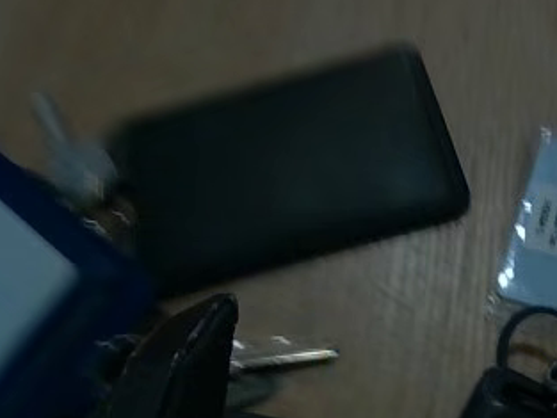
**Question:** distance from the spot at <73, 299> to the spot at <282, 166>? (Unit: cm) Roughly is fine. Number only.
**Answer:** 8

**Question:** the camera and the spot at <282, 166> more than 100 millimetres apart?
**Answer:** yes

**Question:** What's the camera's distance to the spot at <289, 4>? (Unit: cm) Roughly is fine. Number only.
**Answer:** 28

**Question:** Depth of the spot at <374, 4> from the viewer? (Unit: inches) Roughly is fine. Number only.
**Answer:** 11

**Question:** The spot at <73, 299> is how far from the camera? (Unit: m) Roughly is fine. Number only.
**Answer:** 0.22

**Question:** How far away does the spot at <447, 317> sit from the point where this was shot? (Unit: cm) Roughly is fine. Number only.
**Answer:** 20

